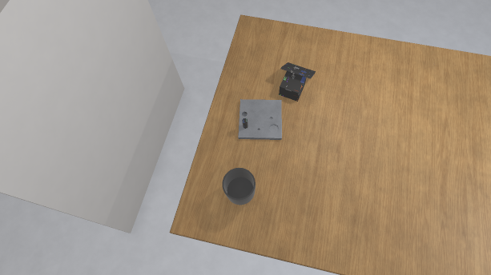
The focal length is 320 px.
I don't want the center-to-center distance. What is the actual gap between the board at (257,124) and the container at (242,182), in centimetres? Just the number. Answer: 11.0
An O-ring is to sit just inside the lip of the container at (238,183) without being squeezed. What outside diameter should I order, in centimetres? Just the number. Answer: 7.5
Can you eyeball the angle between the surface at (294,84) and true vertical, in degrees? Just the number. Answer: 90
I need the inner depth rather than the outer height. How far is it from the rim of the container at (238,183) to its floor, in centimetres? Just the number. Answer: 6.6
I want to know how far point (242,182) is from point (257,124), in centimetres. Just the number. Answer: 17.6
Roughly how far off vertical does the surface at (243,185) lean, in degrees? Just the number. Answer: 90
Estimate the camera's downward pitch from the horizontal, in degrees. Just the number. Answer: 67
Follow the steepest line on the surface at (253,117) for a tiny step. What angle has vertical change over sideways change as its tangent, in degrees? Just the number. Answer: 0
